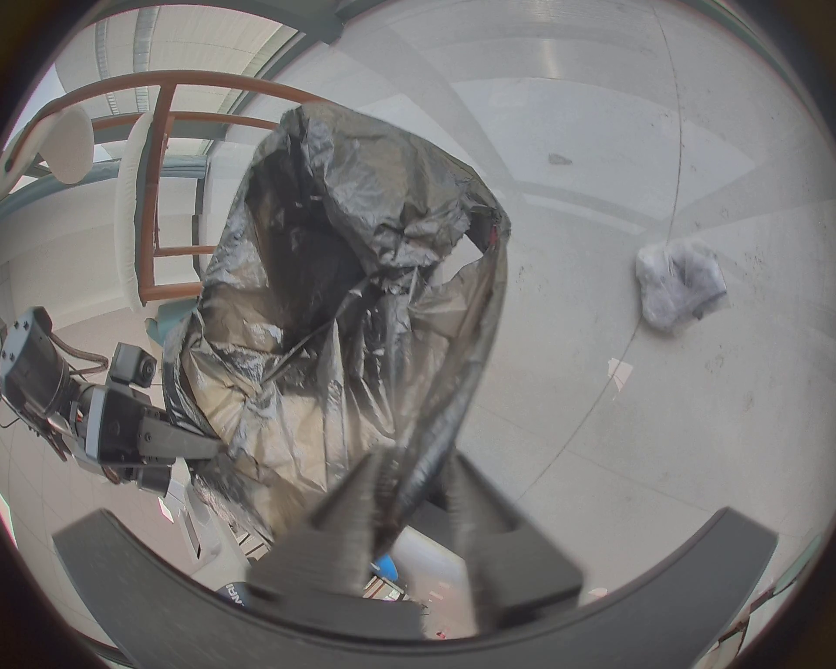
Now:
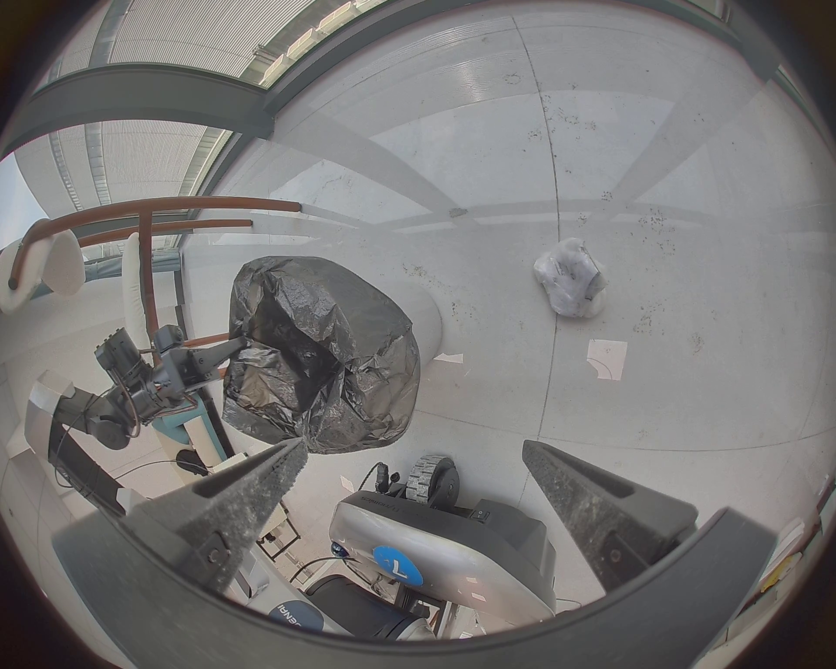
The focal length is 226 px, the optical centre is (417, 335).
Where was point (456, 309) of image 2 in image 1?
[524, 274]
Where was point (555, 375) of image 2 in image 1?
[611, 388]
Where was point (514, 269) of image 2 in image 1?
[611, 250]
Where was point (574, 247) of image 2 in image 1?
[703, 250]
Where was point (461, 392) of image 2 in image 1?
[496, 375]
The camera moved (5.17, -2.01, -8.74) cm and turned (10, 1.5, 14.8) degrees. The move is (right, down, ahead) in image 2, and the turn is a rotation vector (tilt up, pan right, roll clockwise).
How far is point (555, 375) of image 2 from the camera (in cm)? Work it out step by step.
Match in image 1: (611, 388)
Lens distortion: too large to triangulate
Depth by eye ≈ 33.2 cm
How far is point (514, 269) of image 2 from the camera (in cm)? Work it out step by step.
Match in image 1: (611, 250)
Lens distortion: too large to triangulate
Depth by eye ≈ 32.7 cm
